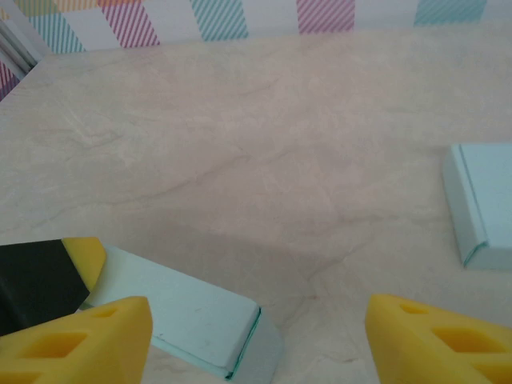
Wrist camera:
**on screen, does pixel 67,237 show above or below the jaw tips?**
above

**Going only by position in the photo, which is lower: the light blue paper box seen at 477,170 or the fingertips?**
the fingertips

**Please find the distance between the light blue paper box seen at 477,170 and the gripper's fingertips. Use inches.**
10.2

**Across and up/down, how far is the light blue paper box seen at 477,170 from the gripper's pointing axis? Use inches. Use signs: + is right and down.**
[7.4, 1.0]

